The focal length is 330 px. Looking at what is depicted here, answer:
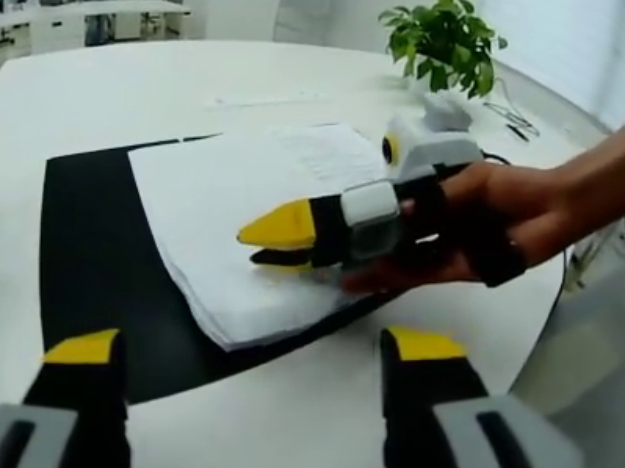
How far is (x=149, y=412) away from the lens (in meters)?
0.17

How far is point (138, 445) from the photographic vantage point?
15.0cm

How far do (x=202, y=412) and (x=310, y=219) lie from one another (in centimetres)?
14.3

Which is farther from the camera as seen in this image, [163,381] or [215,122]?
[215,122]

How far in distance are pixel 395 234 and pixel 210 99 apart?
1.552 ft

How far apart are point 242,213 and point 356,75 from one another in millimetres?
801

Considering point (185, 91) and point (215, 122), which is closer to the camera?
point (215, 122)

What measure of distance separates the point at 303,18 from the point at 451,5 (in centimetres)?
297.1

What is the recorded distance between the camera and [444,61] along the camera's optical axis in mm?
804

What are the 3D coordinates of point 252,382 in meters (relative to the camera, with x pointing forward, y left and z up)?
(0.207, 0.036, -0.103)

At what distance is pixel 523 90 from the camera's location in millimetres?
1918

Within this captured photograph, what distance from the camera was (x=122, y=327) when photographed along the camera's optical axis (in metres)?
0.20

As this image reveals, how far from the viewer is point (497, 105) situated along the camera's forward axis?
4.140 ft

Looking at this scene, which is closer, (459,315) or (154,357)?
(154,357)

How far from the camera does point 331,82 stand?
801 mm

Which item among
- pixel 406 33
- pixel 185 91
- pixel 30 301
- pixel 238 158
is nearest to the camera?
pixel 30 301

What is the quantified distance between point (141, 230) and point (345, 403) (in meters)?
0.23

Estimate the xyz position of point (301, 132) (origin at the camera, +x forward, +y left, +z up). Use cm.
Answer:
(48.9, 1.5, 15.5)

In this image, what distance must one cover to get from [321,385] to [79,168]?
1.140 ft

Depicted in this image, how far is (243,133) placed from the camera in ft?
1.48

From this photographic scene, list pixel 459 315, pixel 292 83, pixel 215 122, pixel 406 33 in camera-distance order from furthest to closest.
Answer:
pixel 406 33 > pixel 292 83 > pixel 215 122 > pixel 459 315

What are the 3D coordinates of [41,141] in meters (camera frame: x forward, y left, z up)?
(0.328, 0.369, 0.117)

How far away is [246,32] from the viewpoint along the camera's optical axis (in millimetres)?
2617
